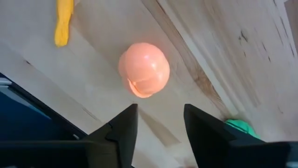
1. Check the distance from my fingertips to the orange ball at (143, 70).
About 48 millimetres from the orange ball at (143, 70).
